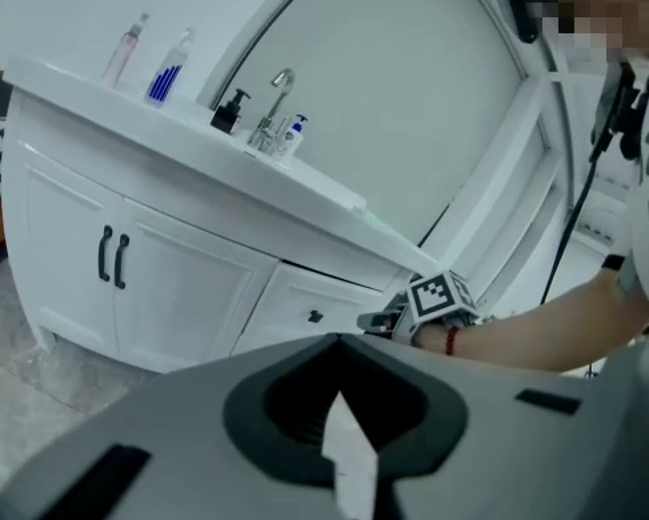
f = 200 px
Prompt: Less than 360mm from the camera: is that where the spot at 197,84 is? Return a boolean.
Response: False

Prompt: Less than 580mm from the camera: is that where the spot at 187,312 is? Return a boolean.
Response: True

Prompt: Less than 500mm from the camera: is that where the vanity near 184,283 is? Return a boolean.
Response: True

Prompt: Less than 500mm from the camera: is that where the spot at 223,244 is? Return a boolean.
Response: True

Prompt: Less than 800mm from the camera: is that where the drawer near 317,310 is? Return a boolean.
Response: True

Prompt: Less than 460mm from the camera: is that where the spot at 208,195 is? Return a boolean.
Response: True

